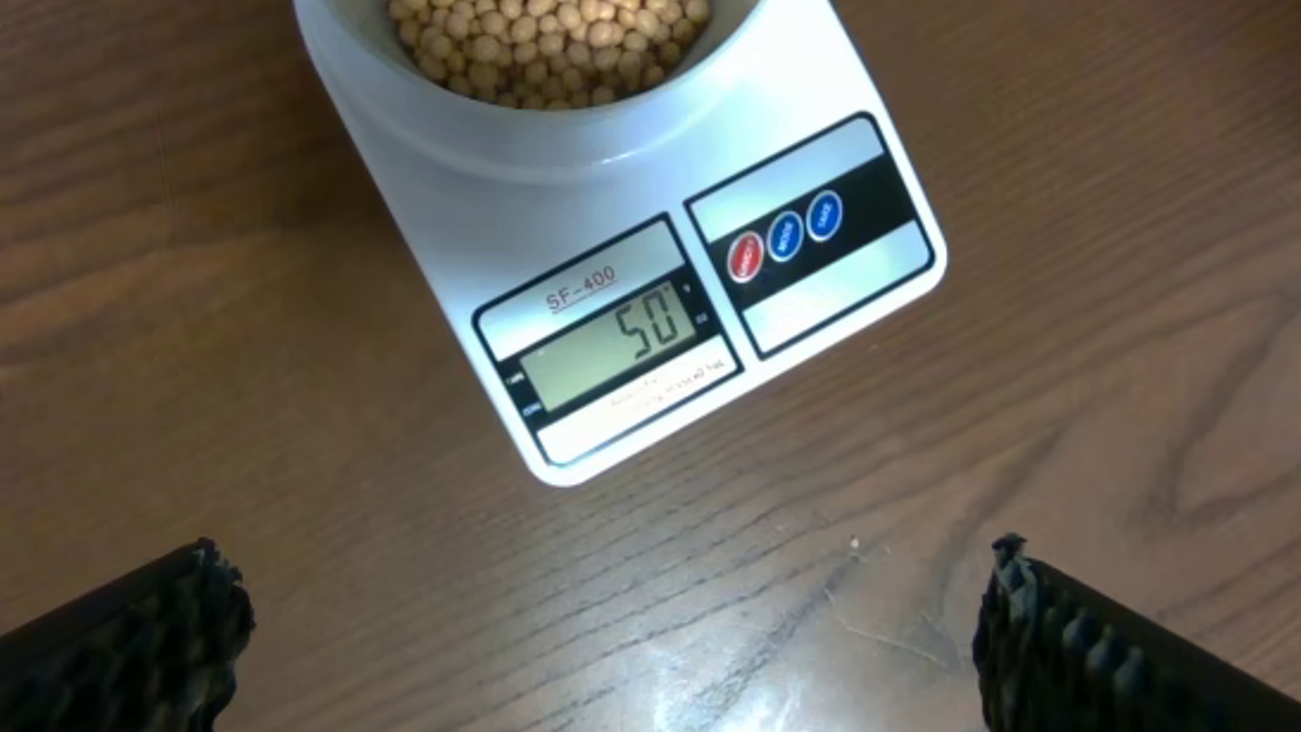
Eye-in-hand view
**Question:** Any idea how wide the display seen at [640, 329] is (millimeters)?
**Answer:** 18 millimeters.

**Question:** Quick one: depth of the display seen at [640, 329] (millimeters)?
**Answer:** 237 millimeters.

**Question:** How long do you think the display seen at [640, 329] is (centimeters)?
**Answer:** 5.2 centimeters.

